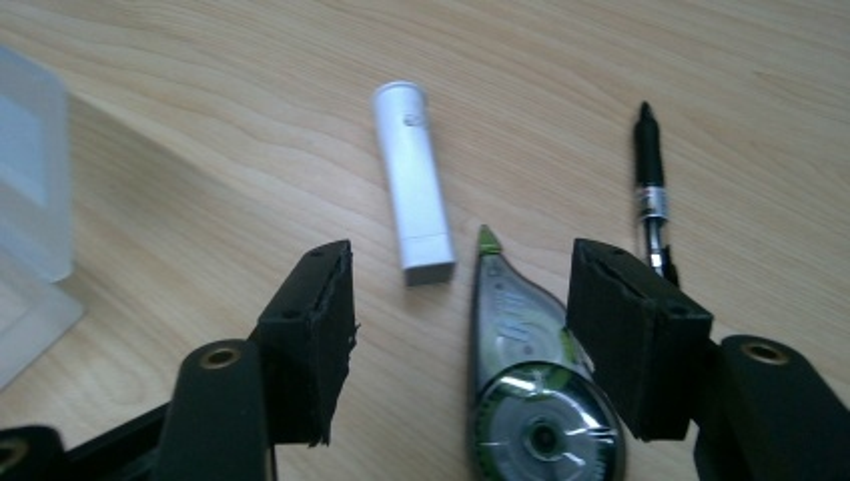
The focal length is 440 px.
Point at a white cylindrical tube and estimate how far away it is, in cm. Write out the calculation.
Position in the image: (426, 251)
Edges: (390, 187), (438, 178)
Size in pixels = √((438 − 390)² + (187 − 178)²) = 49 px
Physical size ≈ 1.9 cm
Distance from the camera = focal length × physical size ÷ size in pixels = 440 × 1.9 ÷ 49 = 17.1 cm
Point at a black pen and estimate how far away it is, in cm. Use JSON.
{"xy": [648, 133], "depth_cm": 20.5}
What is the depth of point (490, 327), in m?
0.150
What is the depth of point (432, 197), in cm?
16.8
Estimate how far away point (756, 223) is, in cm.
19.2
